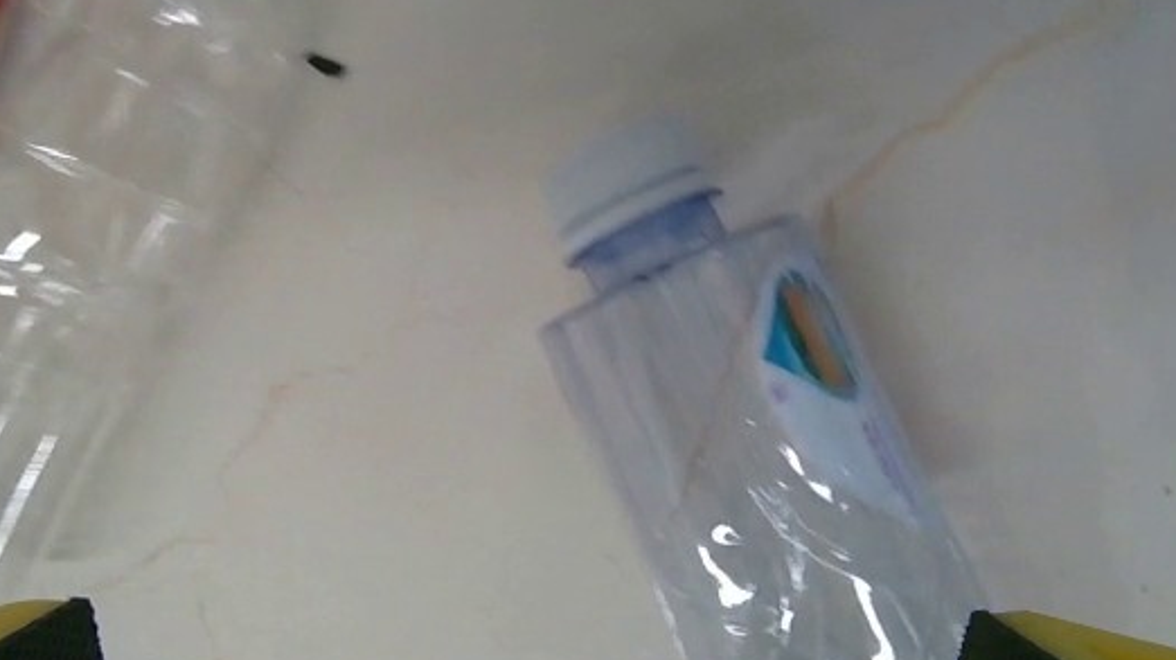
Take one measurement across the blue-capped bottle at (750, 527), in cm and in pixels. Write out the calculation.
Real span: about 6.2 cm
Edge pixels: (655, 571), (911, 455)
Apparent span = sqrt((911 - 655)^2 + (571 - 455)^2) = 281 px
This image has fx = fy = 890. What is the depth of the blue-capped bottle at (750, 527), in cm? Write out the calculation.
Depth = focal length * real span / apparent span = 890 * 6.2 / 281 = 19.6 cm
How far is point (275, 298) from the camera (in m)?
0.225
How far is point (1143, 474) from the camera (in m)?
0.178
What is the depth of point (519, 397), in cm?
21.0
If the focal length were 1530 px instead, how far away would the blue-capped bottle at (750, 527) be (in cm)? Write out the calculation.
Depth = focal length * real span / apparent span = 1530 * 6.2 / 281 = 33.8 cm
